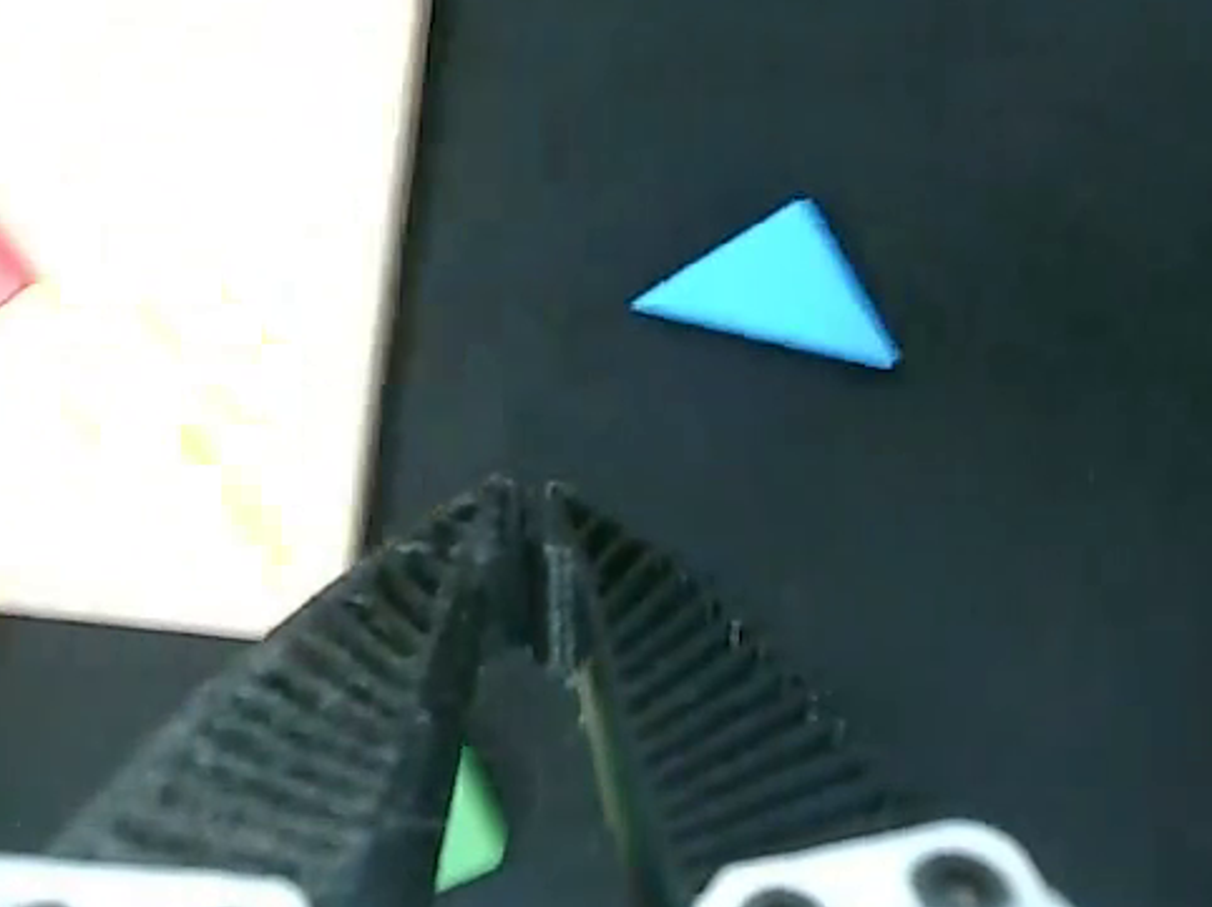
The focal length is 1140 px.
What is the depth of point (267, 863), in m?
0.079
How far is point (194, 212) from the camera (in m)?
0.209
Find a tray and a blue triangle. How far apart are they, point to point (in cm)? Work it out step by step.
Tray: pixel (197, 159), depth ~ 20.8 cm
Blue triangle: pixel (770, 292), depth ~ 20.3 cm
Gap in the image plane ~ 10.6 cm
Depth gap = 20.8 - 20.3 = 0.5 cm
Total distance = sqrt(gap in the image plane**2 + depth gap**2) = sqrt(10.6**2 + 0.5**2) = 10.6 cm
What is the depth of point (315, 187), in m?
0.208
